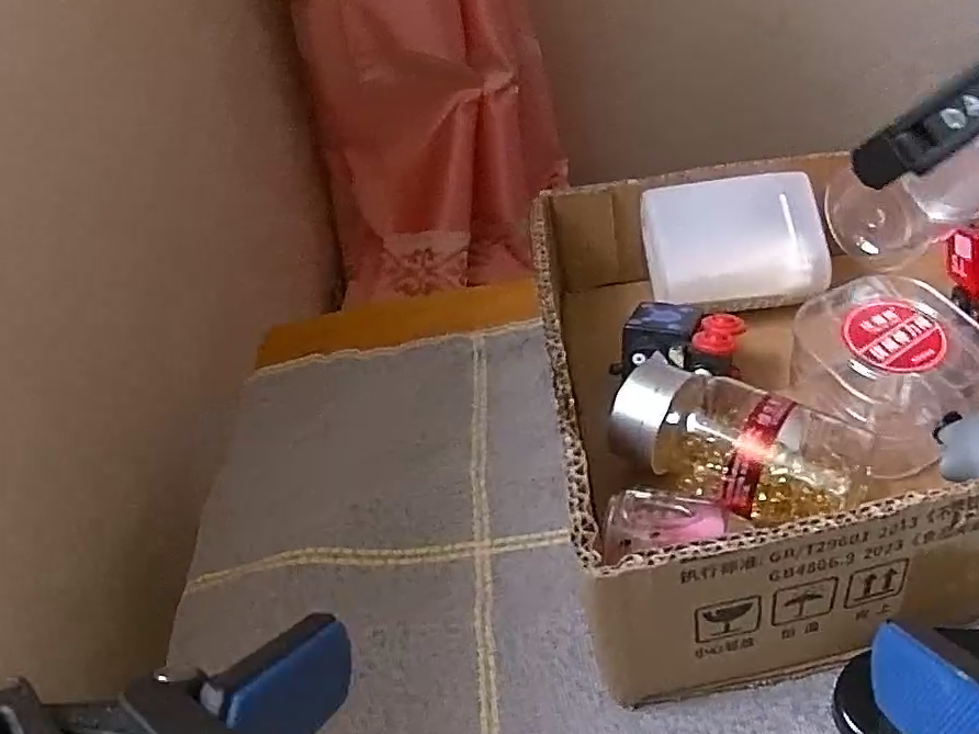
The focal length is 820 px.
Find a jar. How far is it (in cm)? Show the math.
Location: (728, 442)
Opposite edges: (614, 402), (864, 493)
Size in the image = √((864 − 614)² + (493 − 402)²) = 266 px
Real size ≈ 9.6 cm
Distance = focal length × real size / size in the image = 820 × 9.6 / 266 = 29.6 cm
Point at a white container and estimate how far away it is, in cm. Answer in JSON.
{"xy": [721, 239], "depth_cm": 38.2}
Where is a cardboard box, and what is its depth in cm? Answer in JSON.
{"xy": [776, 601], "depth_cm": 23.7}
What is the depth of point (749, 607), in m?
0.236
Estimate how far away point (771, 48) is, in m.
1.018
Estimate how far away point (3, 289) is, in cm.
28.4
